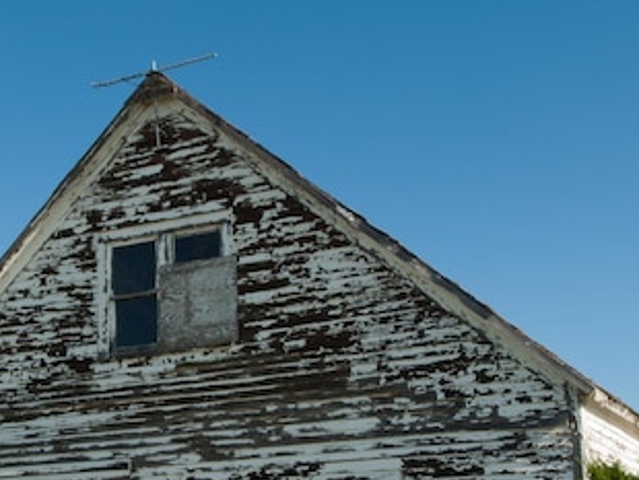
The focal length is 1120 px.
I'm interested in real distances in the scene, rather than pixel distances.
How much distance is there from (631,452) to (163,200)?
701 centimetres

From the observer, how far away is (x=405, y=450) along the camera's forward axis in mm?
12747

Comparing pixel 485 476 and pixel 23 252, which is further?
pixel 23 252

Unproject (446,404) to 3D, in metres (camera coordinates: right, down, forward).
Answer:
(1.43, 1.87, 12.74)

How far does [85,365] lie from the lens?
14.7m

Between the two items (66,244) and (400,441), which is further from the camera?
(66,244)

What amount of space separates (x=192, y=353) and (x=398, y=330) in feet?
8.90

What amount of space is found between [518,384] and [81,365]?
19.1 feet

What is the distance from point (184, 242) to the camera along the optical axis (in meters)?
14.8

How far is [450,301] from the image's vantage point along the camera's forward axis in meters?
13.1

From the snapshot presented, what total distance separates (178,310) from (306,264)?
1.82 meters

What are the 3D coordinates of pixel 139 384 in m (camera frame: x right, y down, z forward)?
(-2.34, 1.87, 14.29)

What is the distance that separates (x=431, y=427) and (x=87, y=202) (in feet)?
19.5

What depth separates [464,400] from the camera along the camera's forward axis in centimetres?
1269

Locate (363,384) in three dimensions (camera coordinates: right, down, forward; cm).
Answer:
(52, 170, 1317)

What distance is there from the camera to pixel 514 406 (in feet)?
41.0

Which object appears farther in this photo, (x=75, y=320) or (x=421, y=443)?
(x=75, y=320)

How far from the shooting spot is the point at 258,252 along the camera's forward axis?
14.3 meters

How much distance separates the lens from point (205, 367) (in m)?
14.0

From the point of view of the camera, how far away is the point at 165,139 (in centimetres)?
1536

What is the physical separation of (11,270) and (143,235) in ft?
7.01
